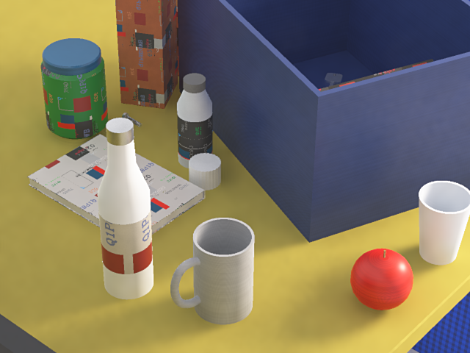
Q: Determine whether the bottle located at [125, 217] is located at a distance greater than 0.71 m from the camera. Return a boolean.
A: True
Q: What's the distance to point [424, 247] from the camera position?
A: 1.43 m.
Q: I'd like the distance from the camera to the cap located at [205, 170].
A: 1.54 m.
